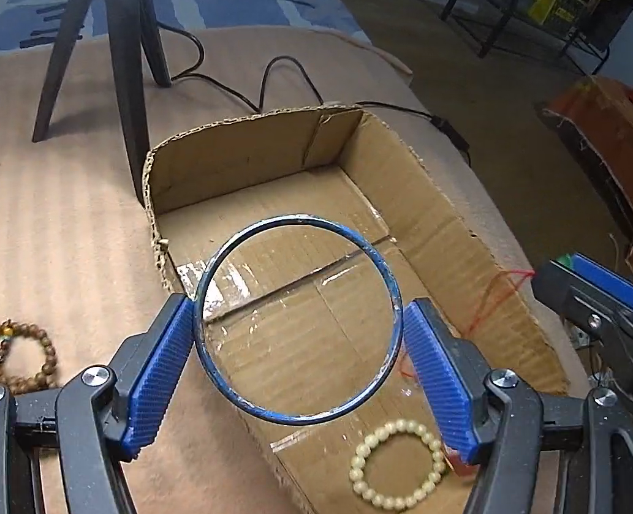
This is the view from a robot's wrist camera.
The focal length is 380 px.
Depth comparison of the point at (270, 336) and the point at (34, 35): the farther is the point at (34, 35).
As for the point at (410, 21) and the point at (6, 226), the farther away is the point at (410, 21).
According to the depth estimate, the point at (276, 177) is 27 centimetres from the camera.
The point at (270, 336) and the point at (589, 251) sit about 115 centimetres from each other.
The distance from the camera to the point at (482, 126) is 107 centimetres.
